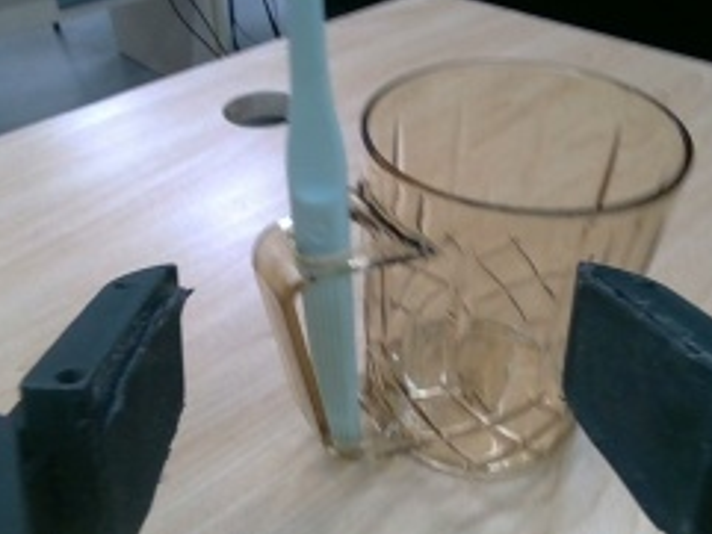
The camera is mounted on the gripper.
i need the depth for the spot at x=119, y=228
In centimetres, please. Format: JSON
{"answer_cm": 29.6}
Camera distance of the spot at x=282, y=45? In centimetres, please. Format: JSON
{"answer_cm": 46.9}
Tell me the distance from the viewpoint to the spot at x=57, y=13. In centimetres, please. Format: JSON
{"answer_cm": 133.0}
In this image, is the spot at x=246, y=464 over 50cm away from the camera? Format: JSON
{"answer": false}
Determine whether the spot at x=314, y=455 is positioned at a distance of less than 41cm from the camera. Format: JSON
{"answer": true}
